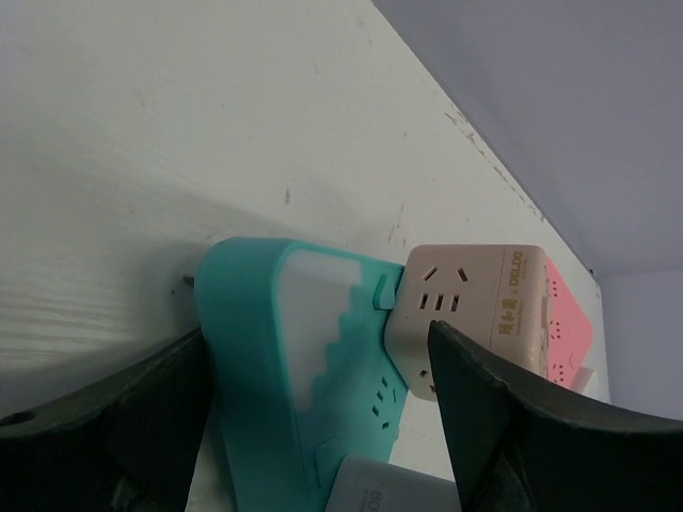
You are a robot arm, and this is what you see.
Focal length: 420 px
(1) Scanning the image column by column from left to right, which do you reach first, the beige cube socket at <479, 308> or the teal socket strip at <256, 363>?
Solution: The teal socket strip.
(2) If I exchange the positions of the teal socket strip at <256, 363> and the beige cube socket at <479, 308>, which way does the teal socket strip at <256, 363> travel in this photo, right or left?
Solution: Right.
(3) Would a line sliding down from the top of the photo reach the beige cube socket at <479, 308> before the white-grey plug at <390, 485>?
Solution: Yes.
